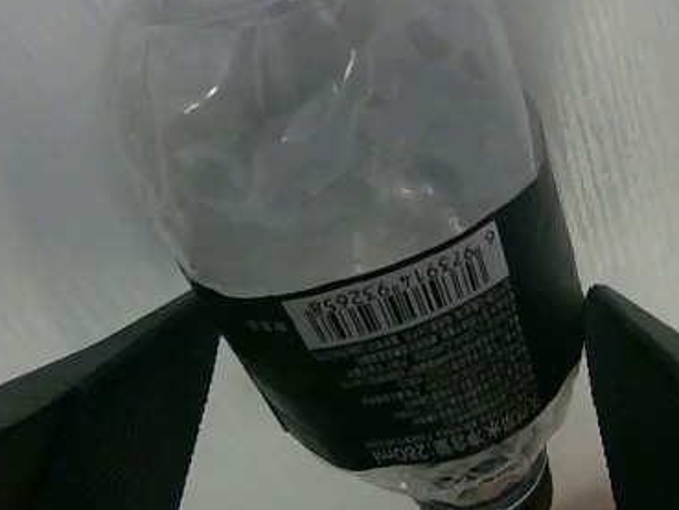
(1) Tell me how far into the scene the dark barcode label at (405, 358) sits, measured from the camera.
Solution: 4.3 inches.
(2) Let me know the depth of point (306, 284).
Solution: 4.2 inches.
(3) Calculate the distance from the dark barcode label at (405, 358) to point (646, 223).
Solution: 3.0 inches.
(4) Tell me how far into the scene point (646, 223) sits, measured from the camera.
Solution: 6.1 inches.
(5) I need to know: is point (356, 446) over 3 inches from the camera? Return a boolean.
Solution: True
